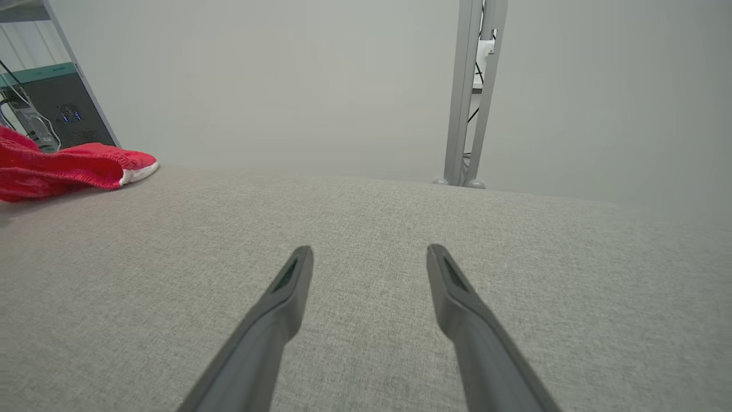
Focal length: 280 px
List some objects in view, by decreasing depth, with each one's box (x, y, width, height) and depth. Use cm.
gray metal post: [465, 0, 43, 182], 48.8 cm
white power adapter: [473, 39, 22, 50], 46.8 cm
gray metal post: [444, 0, 38, 185], 44.6 cm

